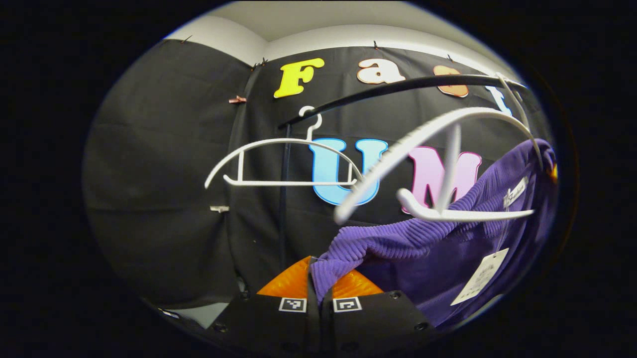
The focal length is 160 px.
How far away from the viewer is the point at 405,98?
1.721ft

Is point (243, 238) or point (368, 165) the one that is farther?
point (243, 238)

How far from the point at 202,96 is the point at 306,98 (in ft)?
1.998

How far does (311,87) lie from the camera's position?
0.683 meters

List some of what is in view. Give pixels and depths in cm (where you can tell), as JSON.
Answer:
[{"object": "sweater", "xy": [397, 243]}, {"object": "rail", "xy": [397, 87], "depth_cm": 15.9}]

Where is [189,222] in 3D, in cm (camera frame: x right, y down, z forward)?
(-65.4, 23.1, 58.8)

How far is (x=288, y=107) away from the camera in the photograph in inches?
28.89

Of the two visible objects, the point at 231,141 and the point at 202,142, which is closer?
the point at 202,142

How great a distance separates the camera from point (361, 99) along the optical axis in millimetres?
215

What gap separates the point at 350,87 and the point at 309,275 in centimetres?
78.8

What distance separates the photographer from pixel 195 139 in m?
0.619

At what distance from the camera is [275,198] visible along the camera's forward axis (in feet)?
2.539

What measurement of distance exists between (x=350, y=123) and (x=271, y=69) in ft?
2.509

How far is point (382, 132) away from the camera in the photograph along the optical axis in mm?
577

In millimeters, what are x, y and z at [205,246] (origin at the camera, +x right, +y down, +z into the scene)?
(-624, 408, 648)

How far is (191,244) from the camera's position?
56.8 centimetres

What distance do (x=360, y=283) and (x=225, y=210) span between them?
3.003 ft

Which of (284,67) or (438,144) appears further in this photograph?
(284,67)
